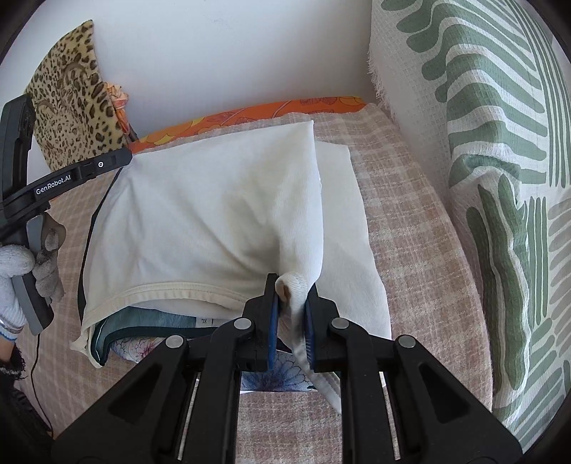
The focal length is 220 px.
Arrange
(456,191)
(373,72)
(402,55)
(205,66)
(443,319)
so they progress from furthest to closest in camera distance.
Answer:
(205,66) → (373,72) → (402,55) → (456,191) → (443,319)

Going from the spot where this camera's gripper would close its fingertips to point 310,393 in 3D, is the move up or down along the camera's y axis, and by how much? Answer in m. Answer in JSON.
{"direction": "down", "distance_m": 0.089}

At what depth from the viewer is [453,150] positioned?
19.7cm

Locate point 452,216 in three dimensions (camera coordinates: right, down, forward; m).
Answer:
(0.211, -0.012, 0.223)

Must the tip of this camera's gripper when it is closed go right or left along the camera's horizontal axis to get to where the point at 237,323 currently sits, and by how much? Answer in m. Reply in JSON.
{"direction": "left", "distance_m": 0.020}

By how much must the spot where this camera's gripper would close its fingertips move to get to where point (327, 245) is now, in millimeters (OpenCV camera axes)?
(23, -25, 1)

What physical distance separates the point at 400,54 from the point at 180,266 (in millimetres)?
392

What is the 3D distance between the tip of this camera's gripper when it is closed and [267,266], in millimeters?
25

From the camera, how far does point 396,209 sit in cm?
20.8

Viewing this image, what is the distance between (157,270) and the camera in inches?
4.77

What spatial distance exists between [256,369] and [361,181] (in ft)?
0.71

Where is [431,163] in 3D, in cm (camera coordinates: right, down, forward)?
(20.4, -8.8, 25.1)

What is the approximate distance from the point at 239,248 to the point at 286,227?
0.095 feet

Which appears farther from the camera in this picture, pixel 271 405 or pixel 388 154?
pixel 388 154

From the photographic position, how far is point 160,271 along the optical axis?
0.397 feet

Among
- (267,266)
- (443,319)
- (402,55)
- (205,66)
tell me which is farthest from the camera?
(205,66)

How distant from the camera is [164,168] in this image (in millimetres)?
160

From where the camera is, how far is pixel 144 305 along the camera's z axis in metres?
0.12

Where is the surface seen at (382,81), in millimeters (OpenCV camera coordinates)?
(158, -237, 280)

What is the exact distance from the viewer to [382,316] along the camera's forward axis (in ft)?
0.35

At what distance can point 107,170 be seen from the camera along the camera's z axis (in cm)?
15.4

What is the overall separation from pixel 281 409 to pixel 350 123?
0.34 meters

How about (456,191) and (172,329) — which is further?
(456,191)

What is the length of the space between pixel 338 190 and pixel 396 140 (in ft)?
0.57

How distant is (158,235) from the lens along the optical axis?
0.13 m

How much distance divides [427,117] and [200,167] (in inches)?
11.99

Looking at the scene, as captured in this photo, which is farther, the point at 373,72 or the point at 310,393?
the point at 373,72
